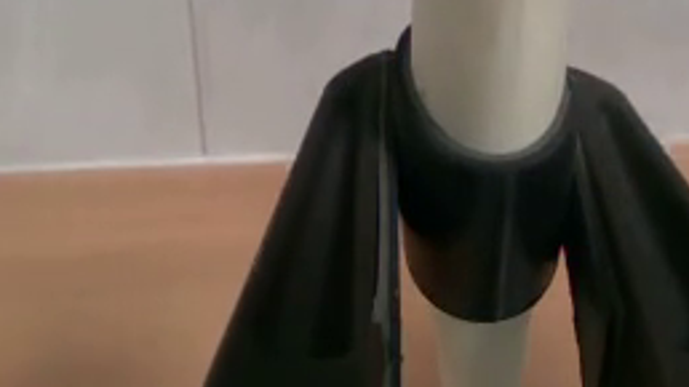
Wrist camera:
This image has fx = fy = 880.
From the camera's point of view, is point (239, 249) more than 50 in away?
no

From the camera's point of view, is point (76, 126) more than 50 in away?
no

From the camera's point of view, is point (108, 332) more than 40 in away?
no

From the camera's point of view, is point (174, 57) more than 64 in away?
no

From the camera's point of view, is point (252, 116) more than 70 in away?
no

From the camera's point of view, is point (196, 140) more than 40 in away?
no

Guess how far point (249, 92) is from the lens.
~29 in

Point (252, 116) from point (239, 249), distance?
~6 in

